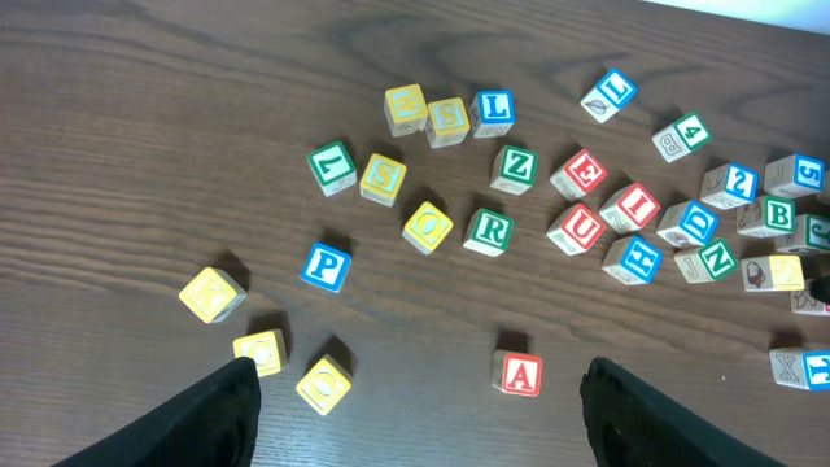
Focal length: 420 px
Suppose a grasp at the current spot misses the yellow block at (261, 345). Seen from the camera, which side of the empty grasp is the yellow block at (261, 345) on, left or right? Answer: left
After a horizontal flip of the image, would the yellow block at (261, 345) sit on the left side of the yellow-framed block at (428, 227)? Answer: no
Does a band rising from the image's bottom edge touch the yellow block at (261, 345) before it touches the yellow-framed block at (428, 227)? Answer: yes
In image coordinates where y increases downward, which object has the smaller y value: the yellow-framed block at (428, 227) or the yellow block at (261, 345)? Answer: the yellow-framed block
